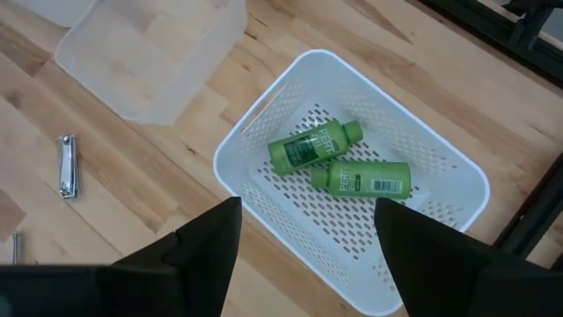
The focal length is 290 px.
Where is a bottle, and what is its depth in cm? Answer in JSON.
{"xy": [323, 142], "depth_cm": 29.0}
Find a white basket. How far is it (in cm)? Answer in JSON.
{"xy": [321, 224], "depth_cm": 31.0}
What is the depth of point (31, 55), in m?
0.373
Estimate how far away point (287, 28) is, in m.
0.342
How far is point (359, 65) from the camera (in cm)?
32.8
